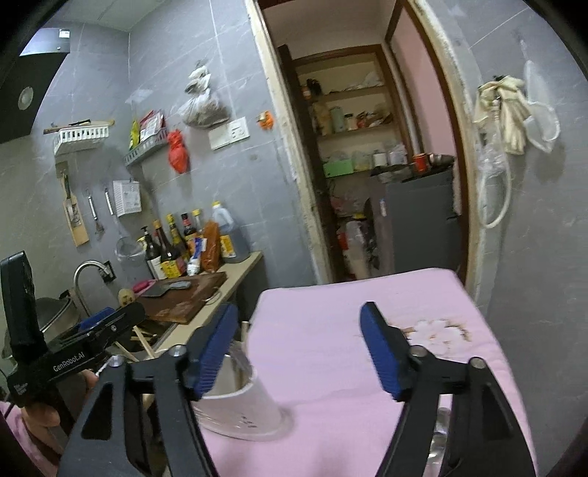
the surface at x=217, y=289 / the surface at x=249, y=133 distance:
22.7 inches
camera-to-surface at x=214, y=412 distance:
7.9 inches
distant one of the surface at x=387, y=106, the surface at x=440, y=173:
the surface at x=387, y=106
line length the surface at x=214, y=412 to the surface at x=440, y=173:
52.6 inches
